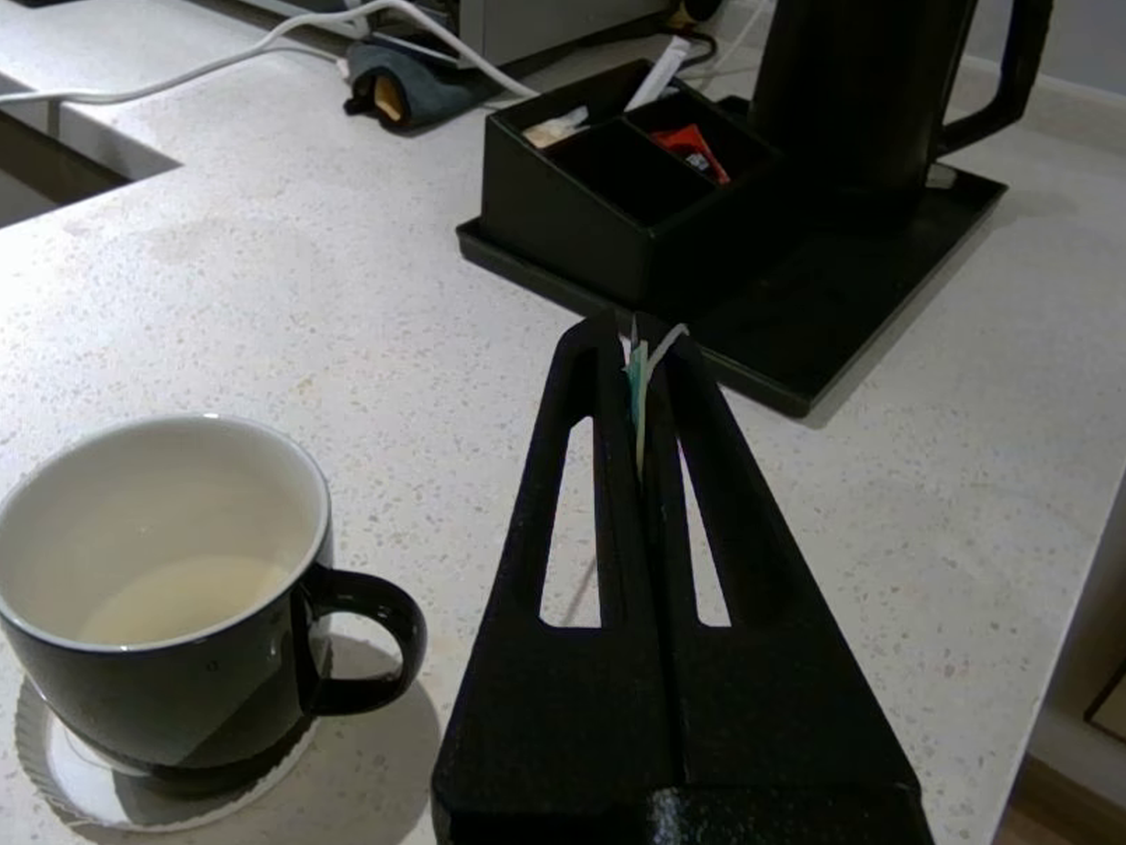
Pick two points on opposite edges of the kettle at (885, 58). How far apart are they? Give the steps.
Real span ≈ 17.6 cm
Endpoints: (766, 42), (1035, 79)
Span in the image = √((1035 − 766)² + (79 − 42)²) = 272 px
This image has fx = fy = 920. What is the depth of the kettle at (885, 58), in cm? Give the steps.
Depth = focal length × real span / span in the image = 920 × 17.6 / 272 = 59.5 cm
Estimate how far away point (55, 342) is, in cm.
46.1
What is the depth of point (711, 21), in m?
0.946
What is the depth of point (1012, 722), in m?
0.337
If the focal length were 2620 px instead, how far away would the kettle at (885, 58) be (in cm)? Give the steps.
Depth = focal length × real span / span in the image = 2620 × 17.6 / 272 = 169.5 cm
